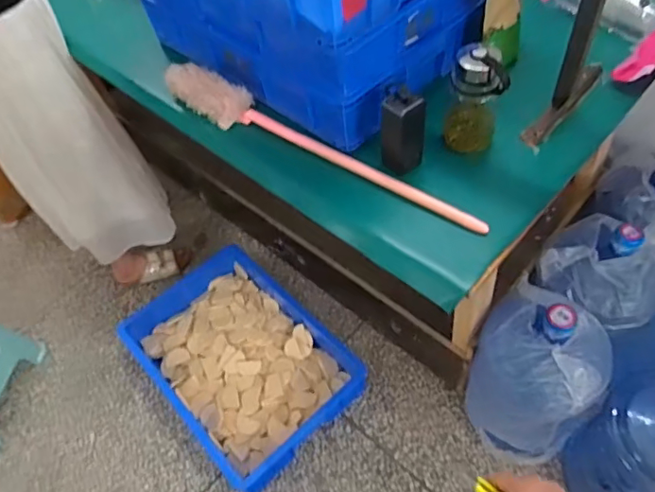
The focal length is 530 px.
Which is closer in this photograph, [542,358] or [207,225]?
[542,358]

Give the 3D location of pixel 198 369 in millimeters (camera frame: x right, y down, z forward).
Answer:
(-336, 321, 1388)

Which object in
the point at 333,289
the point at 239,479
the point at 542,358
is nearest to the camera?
the point at 542,358

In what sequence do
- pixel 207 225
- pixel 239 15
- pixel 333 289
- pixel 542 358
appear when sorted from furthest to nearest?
1. pixel 207 225
2. pixel 333 289
3. pixel 542 358
4. pixel 239 15

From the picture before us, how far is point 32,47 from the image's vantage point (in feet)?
3.518

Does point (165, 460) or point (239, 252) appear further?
point (239, 252)

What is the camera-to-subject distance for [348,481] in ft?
4.079

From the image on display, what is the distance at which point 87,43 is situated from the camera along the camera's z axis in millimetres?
1241

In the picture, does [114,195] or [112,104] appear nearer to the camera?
[114,195]

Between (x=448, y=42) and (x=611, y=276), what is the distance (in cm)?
55.9

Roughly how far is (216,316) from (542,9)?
1075 mm

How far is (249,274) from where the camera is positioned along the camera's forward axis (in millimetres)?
1535

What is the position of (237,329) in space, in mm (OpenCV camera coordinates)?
(-242, 226, 1436)

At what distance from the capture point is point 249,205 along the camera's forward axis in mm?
1434

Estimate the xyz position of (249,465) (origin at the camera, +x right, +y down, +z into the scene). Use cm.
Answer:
(-18.4, 52.0, 126.5)

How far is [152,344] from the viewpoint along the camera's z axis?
1.458 m

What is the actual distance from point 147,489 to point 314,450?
409 mm

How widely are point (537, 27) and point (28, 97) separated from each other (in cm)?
103.2

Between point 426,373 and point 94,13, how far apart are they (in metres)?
1.187

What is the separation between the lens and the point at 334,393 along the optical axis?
1.334 meters

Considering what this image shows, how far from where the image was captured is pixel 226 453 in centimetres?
126.9

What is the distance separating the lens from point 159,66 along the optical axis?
1187mm

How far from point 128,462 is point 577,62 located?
4.286 feet
